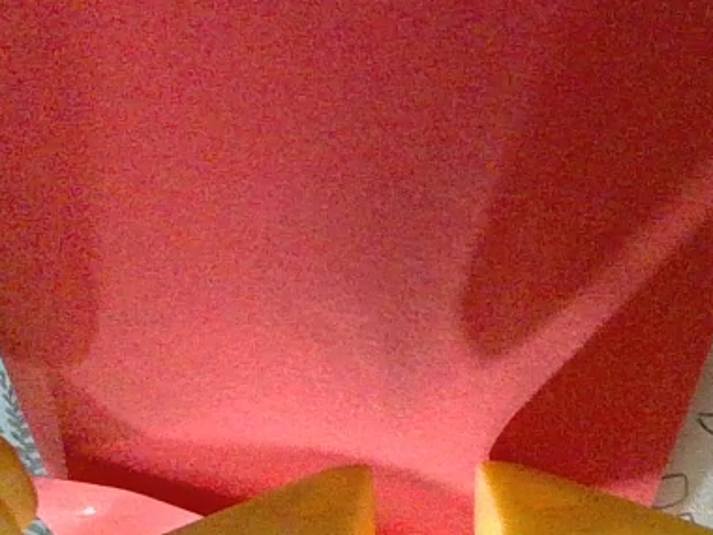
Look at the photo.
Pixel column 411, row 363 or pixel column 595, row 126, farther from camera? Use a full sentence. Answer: Depth comparison of pixel column 411, row 363 and pixel column 595, row 126: the farther is pixel column 411, row 363.
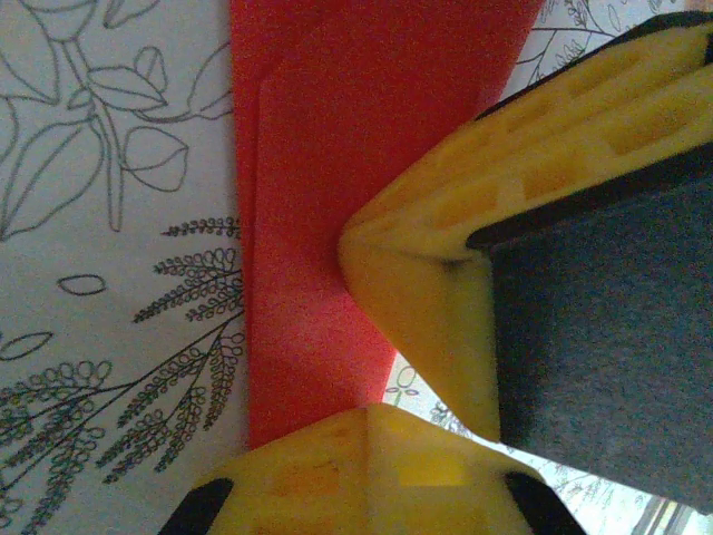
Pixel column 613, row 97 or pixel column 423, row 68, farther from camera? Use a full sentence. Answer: Depth comparison of pixel column 613, row 97 and pixel column 423, row 68: the farther is pixel column 423, row 68.
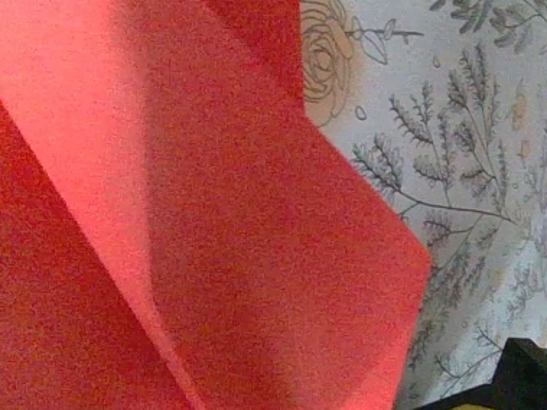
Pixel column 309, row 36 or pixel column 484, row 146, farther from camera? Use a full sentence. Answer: Depth comparison of pixel column 309, row 36 and pixel column 484, row 146: the farther is pixel column 484, row 146.
